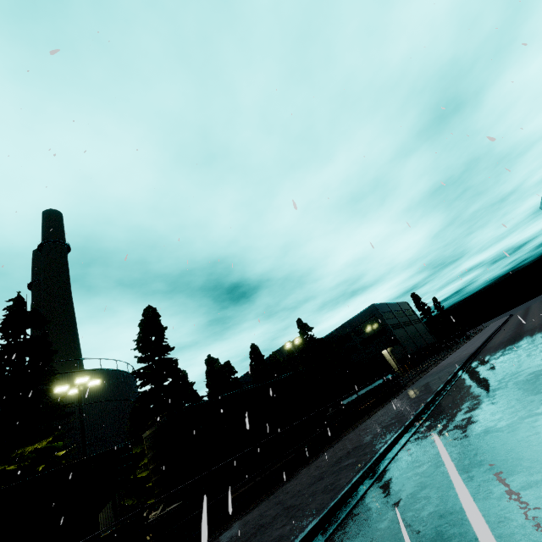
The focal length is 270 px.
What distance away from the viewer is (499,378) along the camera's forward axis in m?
13.3

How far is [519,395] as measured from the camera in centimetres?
962

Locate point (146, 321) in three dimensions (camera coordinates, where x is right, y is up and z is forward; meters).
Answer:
(-12.49, -5.04, 27.09)

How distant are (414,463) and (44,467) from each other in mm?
22135

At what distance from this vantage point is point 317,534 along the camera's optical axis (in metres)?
6.76

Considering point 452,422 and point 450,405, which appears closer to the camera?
point 452,422

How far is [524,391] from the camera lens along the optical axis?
382 inches

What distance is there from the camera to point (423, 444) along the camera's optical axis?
9.62 m

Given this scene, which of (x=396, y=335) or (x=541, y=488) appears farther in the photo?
(x=396, y=335)

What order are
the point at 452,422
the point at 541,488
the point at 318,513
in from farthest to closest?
the point at 452,422 > the point at 318,513 > the point at 541,488

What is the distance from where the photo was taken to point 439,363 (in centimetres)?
3484

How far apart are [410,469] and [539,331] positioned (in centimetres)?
2187

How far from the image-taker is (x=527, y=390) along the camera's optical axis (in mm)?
9656

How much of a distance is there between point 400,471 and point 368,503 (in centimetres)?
171

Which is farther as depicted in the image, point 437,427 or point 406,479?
point 437,427

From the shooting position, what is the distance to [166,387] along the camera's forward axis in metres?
25.0

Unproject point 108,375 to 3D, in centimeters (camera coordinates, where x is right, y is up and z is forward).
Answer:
(-1600, -1032, 2673)

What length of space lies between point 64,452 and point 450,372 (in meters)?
29.2

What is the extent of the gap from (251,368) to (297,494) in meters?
38.4

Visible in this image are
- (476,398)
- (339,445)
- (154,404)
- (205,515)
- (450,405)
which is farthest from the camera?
(154,404)

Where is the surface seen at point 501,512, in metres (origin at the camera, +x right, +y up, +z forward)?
(3.84, -4.02, 4.50)

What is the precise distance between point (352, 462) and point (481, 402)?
5770mm

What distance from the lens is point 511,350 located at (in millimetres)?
19594
